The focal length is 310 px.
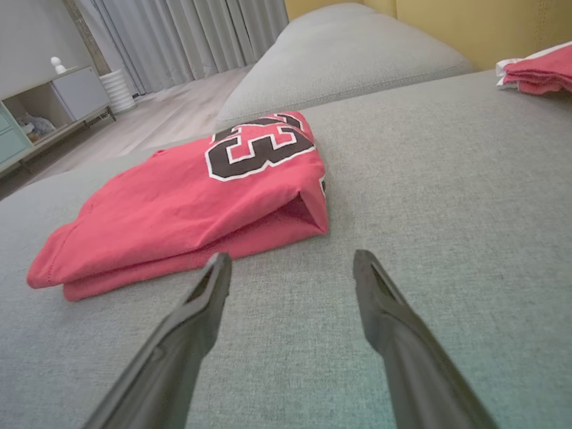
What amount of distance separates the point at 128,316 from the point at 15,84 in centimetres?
312.7

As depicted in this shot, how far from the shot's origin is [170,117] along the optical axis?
244.5 centimetres

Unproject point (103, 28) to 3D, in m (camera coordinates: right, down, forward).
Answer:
(-2.018, -2.053, 3.474)

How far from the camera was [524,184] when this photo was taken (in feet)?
0.615

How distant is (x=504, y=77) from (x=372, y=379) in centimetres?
32.2

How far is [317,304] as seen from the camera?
16.2 centimetres

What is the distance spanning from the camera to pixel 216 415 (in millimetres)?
136

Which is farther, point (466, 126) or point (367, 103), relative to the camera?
point (367, 103)

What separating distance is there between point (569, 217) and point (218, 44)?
3925 mm

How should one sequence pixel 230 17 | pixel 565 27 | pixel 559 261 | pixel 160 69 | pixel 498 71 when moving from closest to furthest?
pixel 559 261, pixel 498 71, pixel 565 27, pixel 230 17, pixel 160 69

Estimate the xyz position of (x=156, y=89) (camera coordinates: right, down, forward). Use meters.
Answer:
(-1.567, -1.510, 3.816)

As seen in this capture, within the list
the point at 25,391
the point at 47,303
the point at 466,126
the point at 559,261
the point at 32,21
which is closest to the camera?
the point at 559,261

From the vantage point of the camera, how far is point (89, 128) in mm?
2967

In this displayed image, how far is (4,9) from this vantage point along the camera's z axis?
2363 millimetres

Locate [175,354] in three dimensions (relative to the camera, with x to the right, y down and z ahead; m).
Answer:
(-0.025, 0.032, 0.067)

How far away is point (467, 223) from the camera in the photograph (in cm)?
17.5

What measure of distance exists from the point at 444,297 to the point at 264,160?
14.0 cm

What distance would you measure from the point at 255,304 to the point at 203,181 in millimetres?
100

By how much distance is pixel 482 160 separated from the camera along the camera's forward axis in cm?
21.6

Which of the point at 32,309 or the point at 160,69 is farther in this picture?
the point at 160,69

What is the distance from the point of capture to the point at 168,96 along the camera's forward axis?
10.643 ft

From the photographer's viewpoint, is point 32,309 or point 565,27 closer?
point 32,309

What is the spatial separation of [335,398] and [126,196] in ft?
0.713
